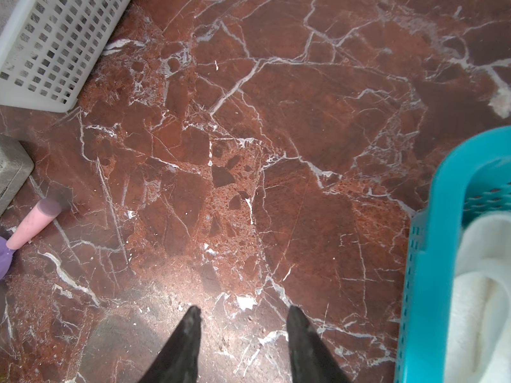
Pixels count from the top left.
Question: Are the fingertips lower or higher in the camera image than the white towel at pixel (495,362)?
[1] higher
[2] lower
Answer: 1

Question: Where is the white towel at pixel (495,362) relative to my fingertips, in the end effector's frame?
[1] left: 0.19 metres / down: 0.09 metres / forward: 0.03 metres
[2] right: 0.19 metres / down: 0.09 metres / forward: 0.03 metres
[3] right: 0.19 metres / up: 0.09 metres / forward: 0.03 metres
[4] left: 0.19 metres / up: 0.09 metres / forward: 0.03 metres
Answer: 2

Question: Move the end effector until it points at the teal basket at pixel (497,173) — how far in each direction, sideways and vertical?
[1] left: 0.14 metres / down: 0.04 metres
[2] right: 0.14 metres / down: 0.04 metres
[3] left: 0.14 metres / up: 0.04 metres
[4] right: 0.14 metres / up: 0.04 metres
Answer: 4

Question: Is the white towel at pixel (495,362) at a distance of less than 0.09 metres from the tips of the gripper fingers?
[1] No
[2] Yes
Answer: 1

